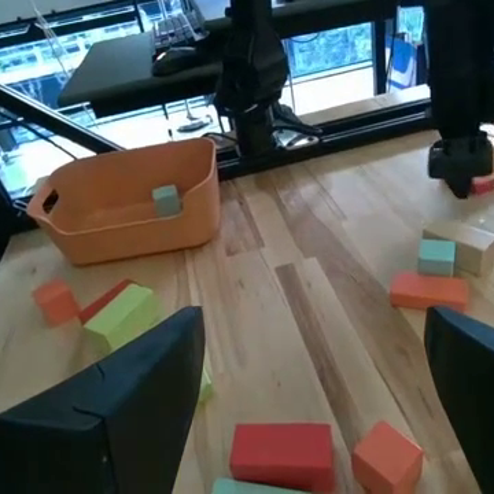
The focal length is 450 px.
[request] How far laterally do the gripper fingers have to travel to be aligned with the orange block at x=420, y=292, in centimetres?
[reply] It comes to 11.0 cm to the right.
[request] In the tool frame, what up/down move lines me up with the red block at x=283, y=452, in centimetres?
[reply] Move 15.1 cm down.
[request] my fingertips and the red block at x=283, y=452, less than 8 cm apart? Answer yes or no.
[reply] No
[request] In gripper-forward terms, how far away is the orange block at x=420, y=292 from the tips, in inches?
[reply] Estimated 9.6 in.
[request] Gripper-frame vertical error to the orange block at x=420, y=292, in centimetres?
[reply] It's 11.3 cm down in the gripper's frame.
